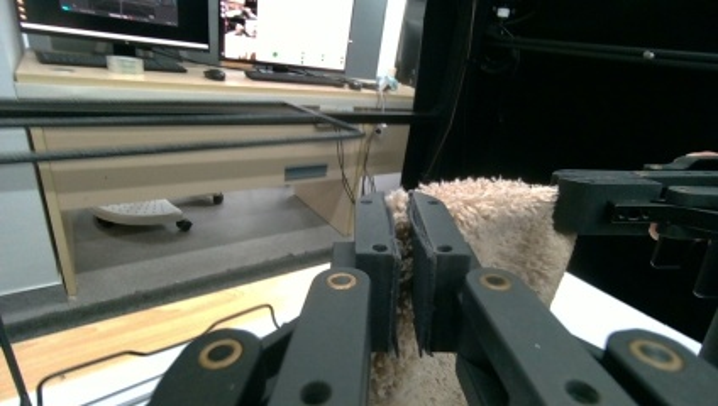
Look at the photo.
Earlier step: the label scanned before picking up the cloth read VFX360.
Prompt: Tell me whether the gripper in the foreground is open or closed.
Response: The gripper is nearly closed, with its fingers pinching the fluffy beige cloth.

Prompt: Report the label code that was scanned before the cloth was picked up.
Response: The scanned label code was VFX360.

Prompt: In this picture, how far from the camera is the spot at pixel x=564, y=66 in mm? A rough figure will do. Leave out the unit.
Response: 1293

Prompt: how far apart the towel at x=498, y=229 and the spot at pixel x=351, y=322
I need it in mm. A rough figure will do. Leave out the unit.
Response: 116

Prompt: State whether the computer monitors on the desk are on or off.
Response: The monitors are switched on.

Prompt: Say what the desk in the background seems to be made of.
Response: Light-coloured wood or laminate

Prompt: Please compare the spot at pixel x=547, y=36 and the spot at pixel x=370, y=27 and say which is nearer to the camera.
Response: spot at pixel x=547, y=36

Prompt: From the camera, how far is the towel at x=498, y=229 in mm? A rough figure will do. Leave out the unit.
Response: 157

